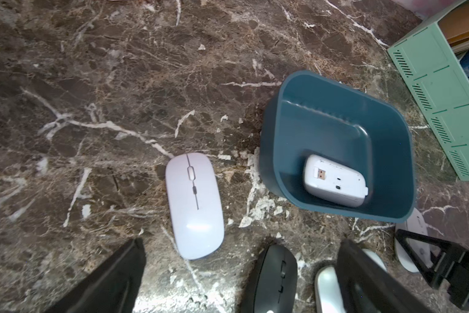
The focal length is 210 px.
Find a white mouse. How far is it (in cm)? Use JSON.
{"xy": [191, 182], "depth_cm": 23.3}
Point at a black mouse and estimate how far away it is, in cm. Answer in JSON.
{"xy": [269, 295], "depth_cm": 23.6}
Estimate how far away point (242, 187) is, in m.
0.278
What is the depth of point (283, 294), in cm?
24.2
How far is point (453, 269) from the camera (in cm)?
27.5
